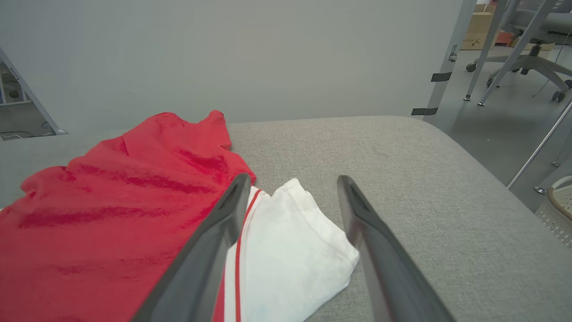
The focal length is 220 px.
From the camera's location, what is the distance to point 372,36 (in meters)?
0.493

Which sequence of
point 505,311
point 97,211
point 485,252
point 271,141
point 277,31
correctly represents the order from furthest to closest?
point 277,31 → point 271,141 → point 97,211 → point 485,252 → point 505,311

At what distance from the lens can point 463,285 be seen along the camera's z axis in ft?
0.585

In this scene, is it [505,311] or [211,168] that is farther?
[211,168]

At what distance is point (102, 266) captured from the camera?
19.7 cm

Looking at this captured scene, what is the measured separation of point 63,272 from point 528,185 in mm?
1398

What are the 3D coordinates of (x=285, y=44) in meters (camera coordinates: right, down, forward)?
(0.002, -0.273, 0.517)

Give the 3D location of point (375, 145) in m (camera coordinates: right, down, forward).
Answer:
(0.144, -0.024, 0.347)

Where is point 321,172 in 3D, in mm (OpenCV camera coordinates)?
(49, 17, 292)

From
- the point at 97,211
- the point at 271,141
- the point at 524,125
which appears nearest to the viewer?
the point at 97,211

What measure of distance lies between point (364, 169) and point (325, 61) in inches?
13.67

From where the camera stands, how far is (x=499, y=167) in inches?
36.02

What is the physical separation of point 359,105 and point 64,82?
0.858 metres

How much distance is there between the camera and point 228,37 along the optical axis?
1.694ft

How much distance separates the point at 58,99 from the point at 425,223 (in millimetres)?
989

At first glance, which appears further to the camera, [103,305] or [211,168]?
[211,168]

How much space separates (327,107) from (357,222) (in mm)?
563

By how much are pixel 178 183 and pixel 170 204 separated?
0.107 ft

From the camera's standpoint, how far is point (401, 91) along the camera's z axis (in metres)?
0.566

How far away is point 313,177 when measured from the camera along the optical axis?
285 millimetres

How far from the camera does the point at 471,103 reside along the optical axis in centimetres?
140.4

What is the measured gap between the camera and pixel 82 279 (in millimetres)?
189

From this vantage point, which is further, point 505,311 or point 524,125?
point 524,125
